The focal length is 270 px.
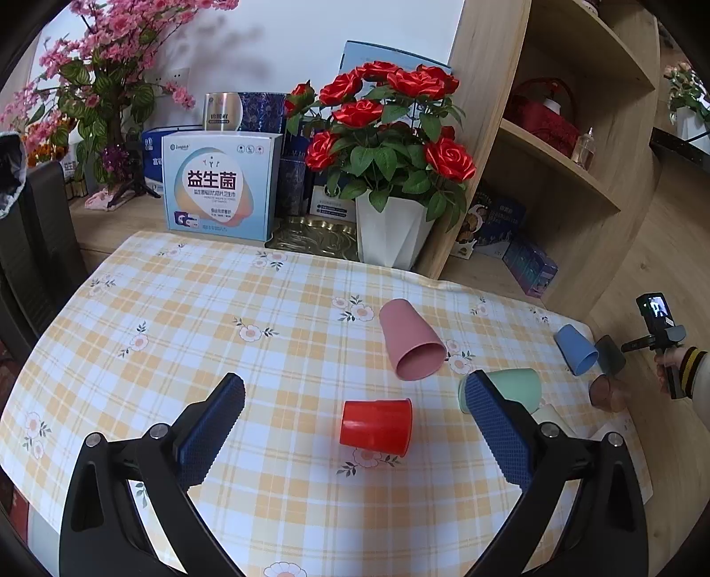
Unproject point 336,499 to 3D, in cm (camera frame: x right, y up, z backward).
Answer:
(-1.7, -20.2, -21.5)

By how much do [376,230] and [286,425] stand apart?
365 millimetres

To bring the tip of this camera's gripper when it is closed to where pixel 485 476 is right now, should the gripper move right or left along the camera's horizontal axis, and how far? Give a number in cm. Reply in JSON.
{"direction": "right", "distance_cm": 16.2}

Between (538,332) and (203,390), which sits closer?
(203,390)

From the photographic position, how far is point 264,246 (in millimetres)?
574

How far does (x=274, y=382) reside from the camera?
30.6 cm

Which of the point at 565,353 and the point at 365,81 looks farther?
the point at 565,353

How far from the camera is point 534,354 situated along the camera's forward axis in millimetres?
446

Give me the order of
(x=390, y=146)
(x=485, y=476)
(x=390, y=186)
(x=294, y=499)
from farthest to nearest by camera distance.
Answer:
(x=390, y=186), (x=390, y=146), (x=485, y=476), (x=294, y=499)

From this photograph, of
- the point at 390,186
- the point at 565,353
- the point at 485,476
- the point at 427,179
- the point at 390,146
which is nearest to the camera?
the point at 485,476

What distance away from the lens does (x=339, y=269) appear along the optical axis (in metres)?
0.512

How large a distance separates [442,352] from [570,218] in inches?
24.44

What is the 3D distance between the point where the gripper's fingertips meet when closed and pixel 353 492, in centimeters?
18.9

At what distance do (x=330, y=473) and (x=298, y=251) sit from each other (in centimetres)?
45.7

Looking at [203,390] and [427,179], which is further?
[427,179]

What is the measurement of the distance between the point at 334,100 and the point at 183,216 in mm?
437

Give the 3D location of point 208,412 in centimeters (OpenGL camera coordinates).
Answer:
(-4.9, -4.0, -7.7)

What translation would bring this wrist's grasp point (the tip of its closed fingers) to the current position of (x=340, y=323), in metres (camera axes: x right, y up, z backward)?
(-0.019, -0.008, -0.278)

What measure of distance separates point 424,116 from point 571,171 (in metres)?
0.352

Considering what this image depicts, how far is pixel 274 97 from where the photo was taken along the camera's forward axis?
0.475 m

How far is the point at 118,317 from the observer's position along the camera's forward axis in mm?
303

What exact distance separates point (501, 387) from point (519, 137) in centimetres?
39.6

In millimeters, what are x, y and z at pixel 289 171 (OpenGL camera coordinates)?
(-154, 298, -604)

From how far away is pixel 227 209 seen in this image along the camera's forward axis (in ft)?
1.751

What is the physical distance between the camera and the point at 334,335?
1.268ft

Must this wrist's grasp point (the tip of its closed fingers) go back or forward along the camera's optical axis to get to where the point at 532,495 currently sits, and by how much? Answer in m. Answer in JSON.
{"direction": "back", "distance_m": 0.089}

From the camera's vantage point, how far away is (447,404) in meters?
0.331
